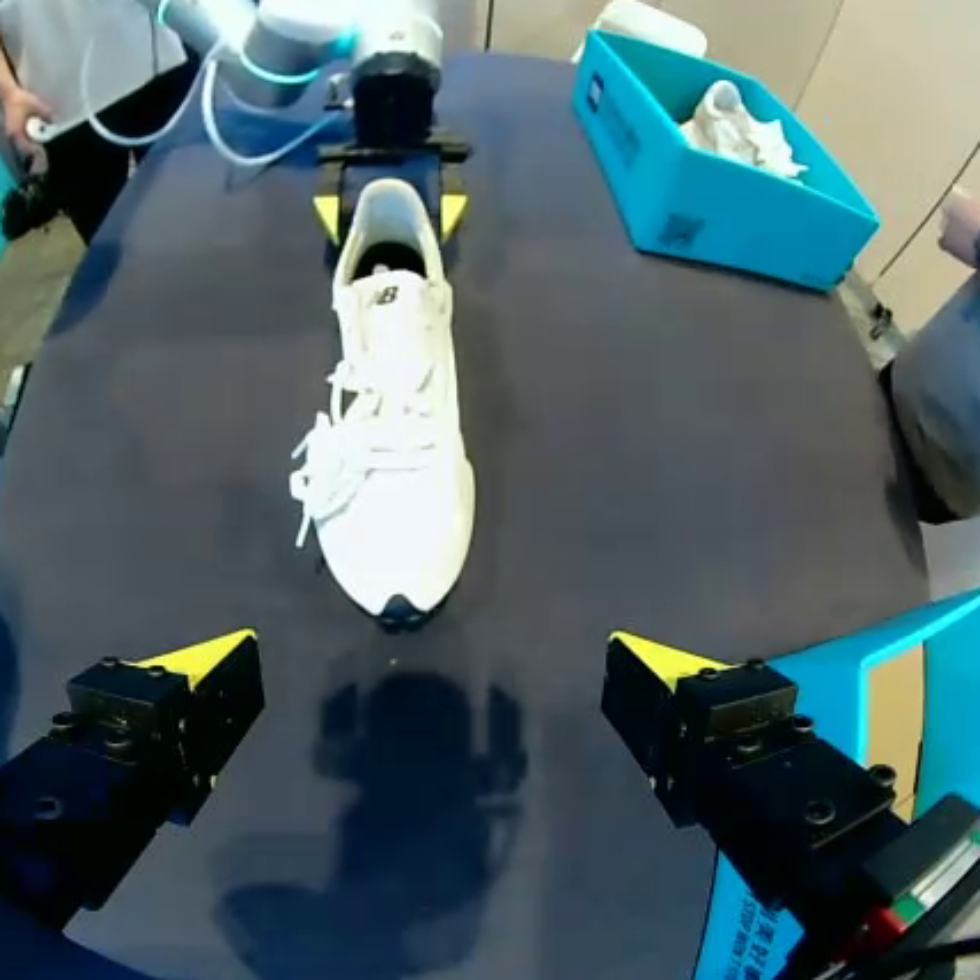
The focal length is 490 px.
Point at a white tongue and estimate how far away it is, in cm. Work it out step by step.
Location: (393, 297)
Edge pixels: (363, 330), (424, 324)
Size in the image = sqrt((424 - 363)**2 + (330 - 324)**2) = 61 px
Physical size ~ 3.8 cm
Distance from the camera = focal length * physical size / size in the image = 490 * 3.8 / 61 = 30.5 cm
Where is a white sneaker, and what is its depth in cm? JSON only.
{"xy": [384, 485], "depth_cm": 26.7}
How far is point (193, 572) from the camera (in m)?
0.313
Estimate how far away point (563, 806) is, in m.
0.259
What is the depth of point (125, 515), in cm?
32.6
